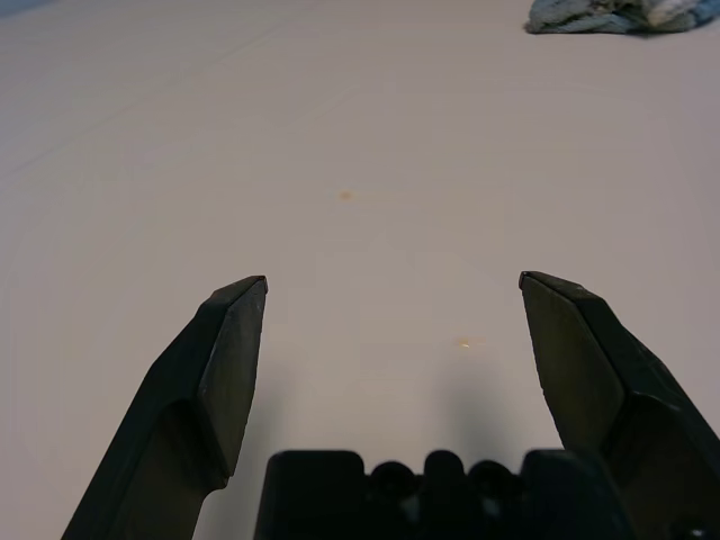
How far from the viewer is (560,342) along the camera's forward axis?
103mm

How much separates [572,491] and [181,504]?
2.46 inches

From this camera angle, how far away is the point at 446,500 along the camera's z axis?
0.204ft

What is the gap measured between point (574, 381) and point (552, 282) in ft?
0.09

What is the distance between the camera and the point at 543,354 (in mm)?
111

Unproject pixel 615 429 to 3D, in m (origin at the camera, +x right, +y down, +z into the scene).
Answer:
(0.047, 0.029, 0.081)

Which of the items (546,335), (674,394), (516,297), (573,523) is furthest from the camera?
(516,297)

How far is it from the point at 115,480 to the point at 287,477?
0.02 metres

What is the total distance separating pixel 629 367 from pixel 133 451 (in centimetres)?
8.8

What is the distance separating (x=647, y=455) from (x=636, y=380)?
0.01 metres

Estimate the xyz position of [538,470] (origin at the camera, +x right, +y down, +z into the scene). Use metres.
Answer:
(0.026, 0.029, 0.064)

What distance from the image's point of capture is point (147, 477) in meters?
0.07

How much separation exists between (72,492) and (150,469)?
12.8 centimetres

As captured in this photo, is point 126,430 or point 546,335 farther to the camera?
point 546,335

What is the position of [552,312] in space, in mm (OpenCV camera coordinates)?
(47, 10, 109)

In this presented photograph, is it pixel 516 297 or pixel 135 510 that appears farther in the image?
pixel 516 297

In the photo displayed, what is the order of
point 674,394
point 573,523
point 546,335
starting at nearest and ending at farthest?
point 573,523, point 674,394, point 546,335

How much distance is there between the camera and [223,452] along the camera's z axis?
8.2cm

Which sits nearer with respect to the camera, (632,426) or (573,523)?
(573,523)

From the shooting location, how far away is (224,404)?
86 millimetres

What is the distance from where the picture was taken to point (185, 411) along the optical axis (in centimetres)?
7.4

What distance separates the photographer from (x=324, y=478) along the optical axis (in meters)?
0.07

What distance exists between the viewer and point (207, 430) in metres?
0.08
